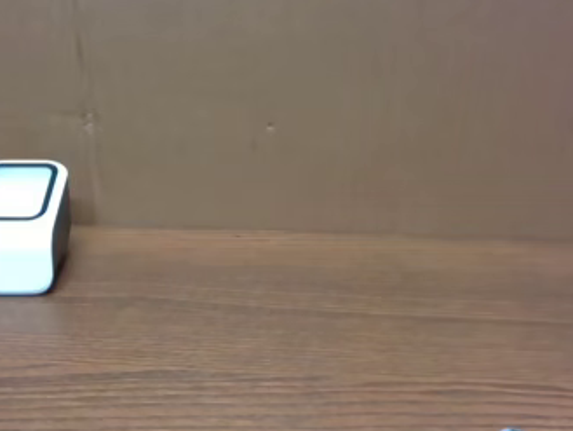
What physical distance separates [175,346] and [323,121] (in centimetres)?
29.2

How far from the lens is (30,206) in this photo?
48.4cm

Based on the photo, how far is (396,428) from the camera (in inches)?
14.23

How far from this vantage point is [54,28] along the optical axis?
1.809ft

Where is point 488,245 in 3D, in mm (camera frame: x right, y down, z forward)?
(214, 33, 639)

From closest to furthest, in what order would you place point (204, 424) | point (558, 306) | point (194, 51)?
point (204, 424) → point (558, 306) → point (194, 51)

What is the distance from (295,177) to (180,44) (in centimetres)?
18.1

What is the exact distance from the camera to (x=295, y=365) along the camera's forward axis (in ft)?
1.361

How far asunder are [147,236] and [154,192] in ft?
0.165

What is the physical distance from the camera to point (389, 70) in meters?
0.585

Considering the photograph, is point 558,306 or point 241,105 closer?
point 558,306

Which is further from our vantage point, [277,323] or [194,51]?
[194,51]

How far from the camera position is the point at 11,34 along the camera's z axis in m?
0.550

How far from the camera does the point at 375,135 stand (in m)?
0.610

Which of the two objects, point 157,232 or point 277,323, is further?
point 157,232

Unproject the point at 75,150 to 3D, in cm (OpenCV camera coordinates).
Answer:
(-23.0, -7.1, 59.7)

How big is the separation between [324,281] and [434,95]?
0.725ft

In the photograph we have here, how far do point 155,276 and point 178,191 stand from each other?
12.7 cm

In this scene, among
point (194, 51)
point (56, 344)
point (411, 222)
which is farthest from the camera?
point (411, 222)

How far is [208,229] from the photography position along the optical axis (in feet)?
2.084

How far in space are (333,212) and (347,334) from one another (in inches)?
8.13

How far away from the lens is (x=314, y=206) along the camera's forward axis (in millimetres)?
636

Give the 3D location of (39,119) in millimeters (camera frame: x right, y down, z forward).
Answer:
(-265, -103, 583)
